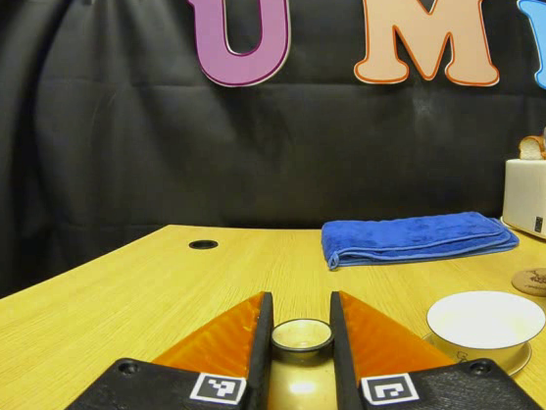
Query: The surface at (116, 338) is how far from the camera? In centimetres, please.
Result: About 23.4 centimetres.
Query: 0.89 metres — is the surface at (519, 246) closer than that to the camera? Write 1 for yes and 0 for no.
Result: 1
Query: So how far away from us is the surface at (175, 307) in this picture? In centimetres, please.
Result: About 31.1 centimetres.
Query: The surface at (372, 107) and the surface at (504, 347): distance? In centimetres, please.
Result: About 56.1 centimetres.
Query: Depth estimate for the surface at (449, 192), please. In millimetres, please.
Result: About 597 millimetres.
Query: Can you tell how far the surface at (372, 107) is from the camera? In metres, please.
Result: About 0.580 metres.
